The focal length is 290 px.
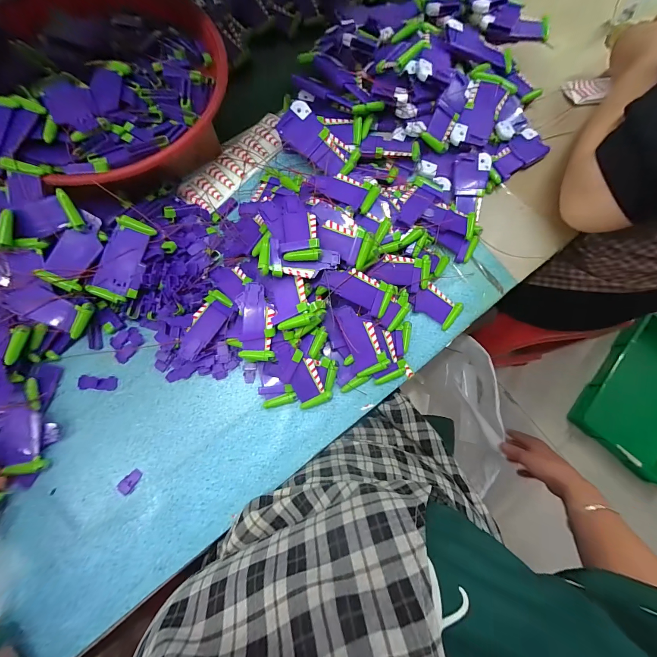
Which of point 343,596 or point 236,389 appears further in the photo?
point 236,389

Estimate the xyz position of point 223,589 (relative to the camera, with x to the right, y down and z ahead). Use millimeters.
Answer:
(-77, 191, 212)

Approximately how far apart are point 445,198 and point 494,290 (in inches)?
5.90

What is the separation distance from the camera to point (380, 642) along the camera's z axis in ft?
0.49

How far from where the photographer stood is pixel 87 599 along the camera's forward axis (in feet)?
1.03

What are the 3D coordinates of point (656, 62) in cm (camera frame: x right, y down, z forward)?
(42.3, -34.3, 37.2)

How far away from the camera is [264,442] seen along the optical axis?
35.6 centimetres

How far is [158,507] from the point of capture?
335 millimetres

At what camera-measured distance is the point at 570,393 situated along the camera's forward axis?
1162 millimetres

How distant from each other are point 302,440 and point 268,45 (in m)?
0.64

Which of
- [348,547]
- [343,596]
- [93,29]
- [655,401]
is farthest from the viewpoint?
[655,401]

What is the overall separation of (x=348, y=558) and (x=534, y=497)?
1.15 m

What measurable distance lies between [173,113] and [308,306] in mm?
296

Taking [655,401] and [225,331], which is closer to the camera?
[225,331]

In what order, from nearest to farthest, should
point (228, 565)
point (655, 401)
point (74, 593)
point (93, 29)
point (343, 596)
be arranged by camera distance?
point (343, 596), point (228, 565), point (74, 593), point (93, 29), point (655, 401)

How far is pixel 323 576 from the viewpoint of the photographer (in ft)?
0.63

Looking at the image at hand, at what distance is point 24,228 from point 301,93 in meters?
0.40

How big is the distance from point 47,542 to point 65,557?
2.7cm

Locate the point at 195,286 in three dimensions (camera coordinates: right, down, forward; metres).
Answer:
(-0.170, -0.054, 0.371)

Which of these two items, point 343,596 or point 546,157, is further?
point 546,157

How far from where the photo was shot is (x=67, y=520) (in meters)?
0.33

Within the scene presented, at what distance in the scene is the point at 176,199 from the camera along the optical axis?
0.40m

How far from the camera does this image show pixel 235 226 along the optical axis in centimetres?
40.4
